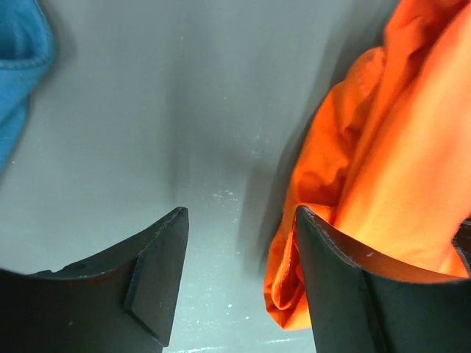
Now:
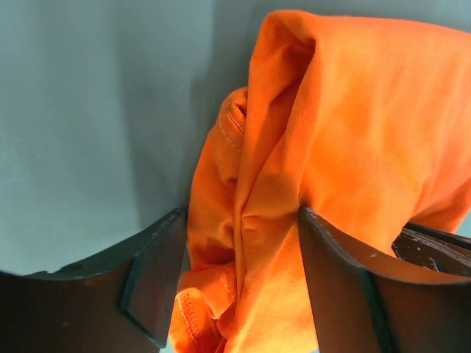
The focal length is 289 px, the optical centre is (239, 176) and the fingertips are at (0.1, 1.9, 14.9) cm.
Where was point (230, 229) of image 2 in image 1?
[341, 177]
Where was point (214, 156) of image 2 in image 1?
[336, 108]
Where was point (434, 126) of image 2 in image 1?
out of view
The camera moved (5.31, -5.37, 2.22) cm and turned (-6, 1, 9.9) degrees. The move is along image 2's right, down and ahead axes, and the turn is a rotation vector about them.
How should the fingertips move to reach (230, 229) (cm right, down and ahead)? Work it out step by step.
Same point in image 1: (341, 177)
Lens distortion: small
With the camera's turn undone = (341, 177) rotated by (6, -1, -9.9) degrees = (332, 130)
Parallax in x = 332 - 230 = 102 px
Pixels from centre = 332 - 239 = 93 px
Depth = (focal length * move right - pixels from centre * move ahead) / parallax = (289 * 5.31 - 93 * 2.22) / 102 = (1534.59 - 206.46) / 102 = 1328.13 / 102 = 13.0 cm
Right of the camera = (x - centre x) * depth / focal length = (230 - 239) * 13.0 / 289 = -0.4 cm
Down from the camera = (y - centre y) * depth / focal length = (229 - 176) * 13.0 / 289 = 2.4 cm
From the fingertips = (right, down, depth) - fingertips = (-0.4, 2.4, 13.0) - (0.1, 1.9, 14.9) = (-0.5, 0.5, -1.9) cm
Between the fingers? maybe
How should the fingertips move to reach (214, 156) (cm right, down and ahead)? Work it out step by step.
Same point in image 1: (336, 108)
Lens distortion: small
With the camera's turn undone = (336, 108) rotated by (6, -1, -9.9) degrees = (317, 60)
Parallax in x = 317 - 214 = 103 px
Pixels from centre = 317 - 239 = 78 px
Depth = (focal length * move right - pixels from centre * move ahead) / parallax = (289 * 5.31 - 78 * 2.22) / 103 = (1534.59 - 173.16) / 103 = 1361.43 / 103 = 13.2 cm
Right of the camera = (x - centre x) * depth / focal length = (214 - 239) * 13.2 / 289 = -1.1 cm
Down from the camera = (y - centre y) * depth / focal length = (156 - 176) * 13.2 / 289 = -0.9 cm
From the fingertips = (right, down, depth) - fingertips = (-1.1, -0.9, 13.2) - (0.1, 1.9, 14.9) = (-1.2, -2.8, -1.7) cm
Between the fingers? no
